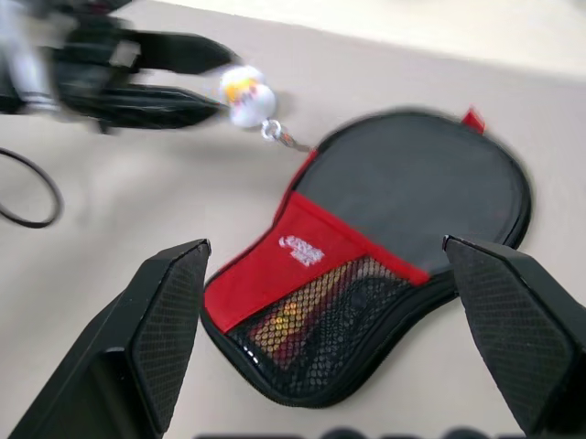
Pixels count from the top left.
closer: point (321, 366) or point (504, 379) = point (504, 379)
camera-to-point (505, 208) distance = 26.9cm
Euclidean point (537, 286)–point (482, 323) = 2.0cm
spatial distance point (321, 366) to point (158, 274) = 17.5cm
